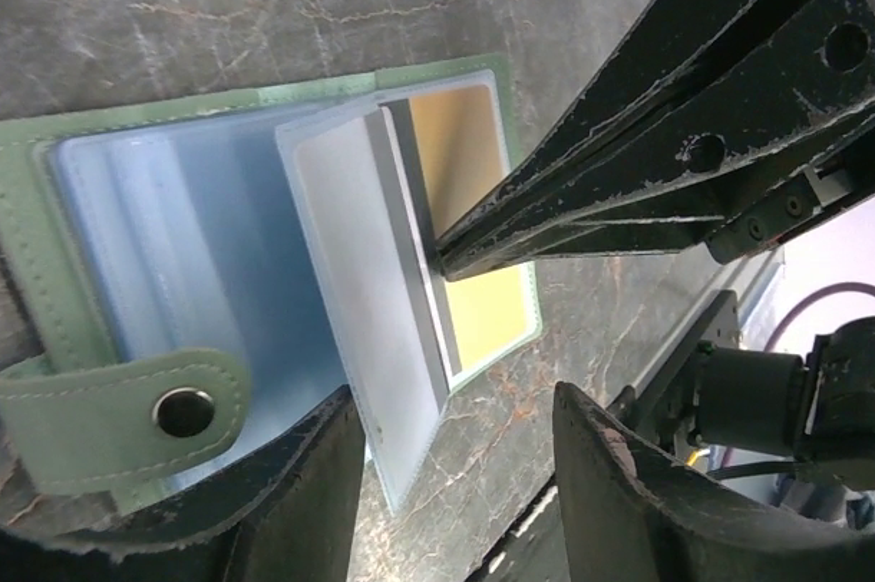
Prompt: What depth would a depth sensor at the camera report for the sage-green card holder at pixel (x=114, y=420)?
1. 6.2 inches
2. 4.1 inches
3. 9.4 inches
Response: 2. 4.1 inches

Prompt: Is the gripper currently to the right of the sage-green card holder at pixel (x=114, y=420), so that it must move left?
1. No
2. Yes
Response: 2. Yes

